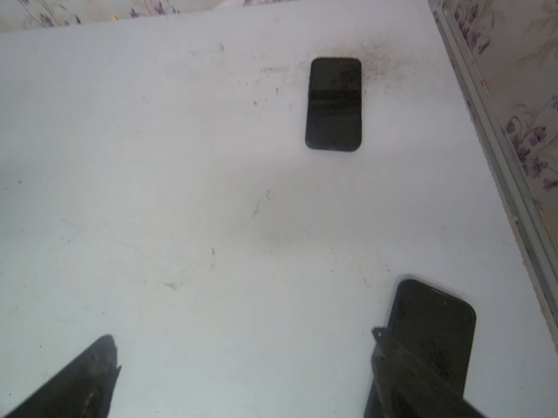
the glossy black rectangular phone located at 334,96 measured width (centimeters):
7.3
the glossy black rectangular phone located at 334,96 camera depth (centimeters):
38.6
